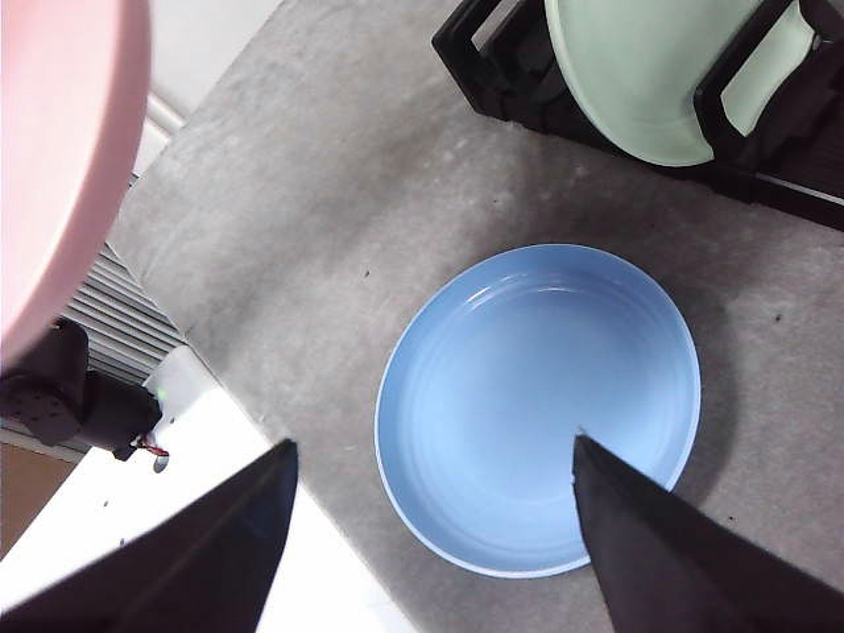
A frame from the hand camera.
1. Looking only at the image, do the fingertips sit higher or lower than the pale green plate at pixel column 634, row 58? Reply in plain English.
In the image, the fingertips appear lower than the pale green plate at pixel column 634, row 58.
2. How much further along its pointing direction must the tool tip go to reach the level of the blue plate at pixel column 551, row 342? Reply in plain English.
Still 0.235 m.
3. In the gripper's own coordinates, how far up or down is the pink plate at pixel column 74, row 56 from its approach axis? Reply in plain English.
For the arm to point straight at the pink plate at pixel column 74, row 56, its up/down shift in the gripper's own frame is 0.080 m up.
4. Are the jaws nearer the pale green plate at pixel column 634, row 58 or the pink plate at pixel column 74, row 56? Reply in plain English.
It's the pink plate that's closer.
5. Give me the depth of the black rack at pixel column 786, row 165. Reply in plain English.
0.337 m.
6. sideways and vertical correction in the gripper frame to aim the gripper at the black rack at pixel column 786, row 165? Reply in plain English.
The in-plane displacement from the gripper axis to the black rack at pixel column 786, row 165 amounts to 0.199 m right and 0.029 m up.
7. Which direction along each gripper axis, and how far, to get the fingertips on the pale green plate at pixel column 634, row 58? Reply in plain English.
Move 0.109 m right, 0.085 m up and 0.248 m forward.
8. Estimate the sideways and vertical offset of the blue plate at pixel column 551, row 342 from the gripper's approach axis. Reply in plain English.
The sideways and vertical offset from the gripper's axis to the blue plate at pixel column 551, row 342 is 0.074 m right and 0.078 m down.
